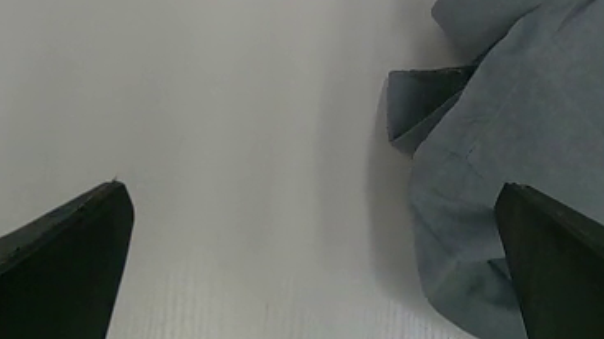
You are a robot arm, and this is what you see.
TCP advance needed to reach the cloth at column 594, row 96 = 16.7 cm
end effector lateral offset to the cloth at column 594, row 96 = 15.6 cm to the right
